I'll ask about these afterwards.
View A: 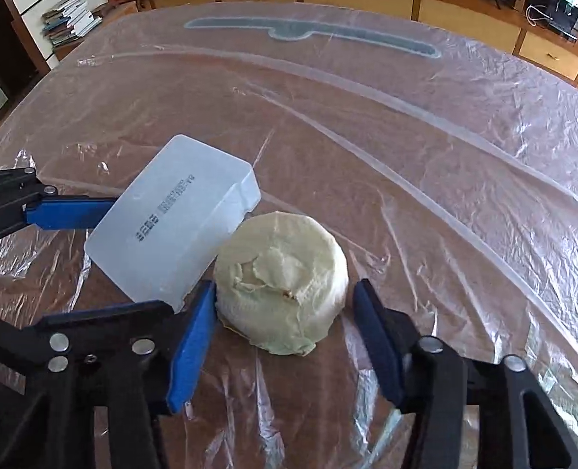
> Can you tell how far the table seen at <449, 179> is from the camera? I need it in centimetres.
14.7 cm
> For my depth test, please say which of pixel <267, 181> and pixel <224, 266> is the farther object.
pixel <267, 181>
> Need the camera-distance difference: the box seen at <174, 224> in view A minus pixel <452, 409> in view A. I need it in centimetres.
6.8 cm
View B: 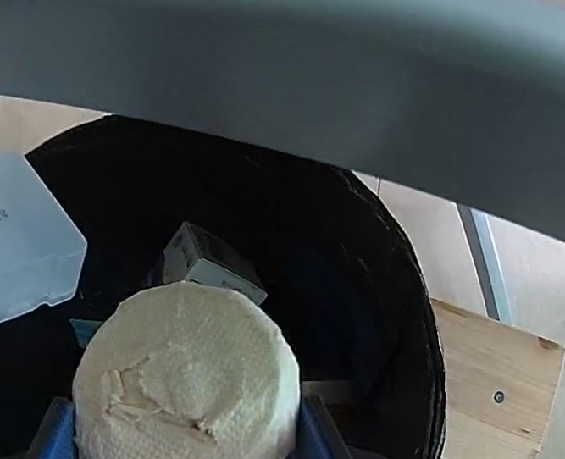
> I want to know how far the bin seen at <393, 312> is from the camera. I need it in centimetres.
18.2 cm
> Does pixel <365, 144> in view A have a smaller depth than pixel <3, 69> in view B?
no
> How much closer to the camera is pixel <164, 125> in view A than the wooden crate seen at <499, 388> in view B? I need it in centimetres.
19.9 cm
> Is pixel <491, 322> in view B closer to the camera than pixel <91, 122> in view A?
no
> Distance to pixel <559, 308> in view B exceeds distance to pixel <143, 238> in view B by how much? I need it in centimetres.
57.4 cm
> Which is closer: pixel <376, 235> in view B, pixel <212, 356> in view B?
pixel <212, 356> in view B
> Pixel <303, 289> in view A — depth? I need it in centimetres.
10.1 cm
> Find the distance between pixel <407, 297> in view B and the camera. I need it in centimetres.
17.6 cm
